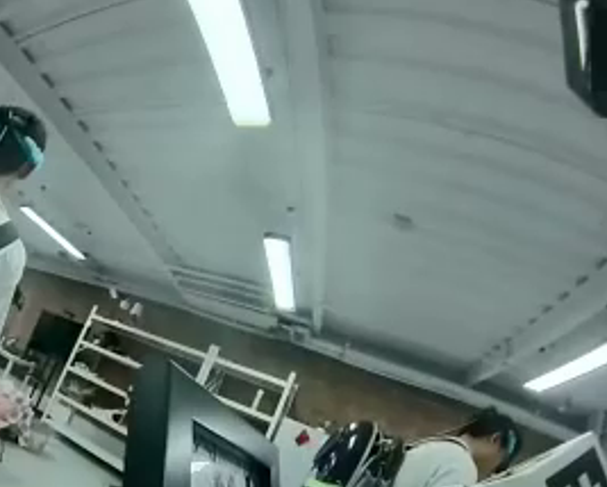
How far into the scene is pixel <14, 114>, counting from the camera? A rough figure will do.
Answer: Pixel <14, 114> sits about 0.7 m away.
Find the distance between pixel <132, 187> and pixel <67, 408>. A rough figure will do.
Answer: It's about 3.3 m.
depth from camera for pixel <132, 187>
A rough figure will do.
Answer: Roughly 3.3 m from the viewpoint.
How far is pixel <51, 160> from where the picture was taken? A rough figure will do.
Answer: I'd estimate 3.1 m.
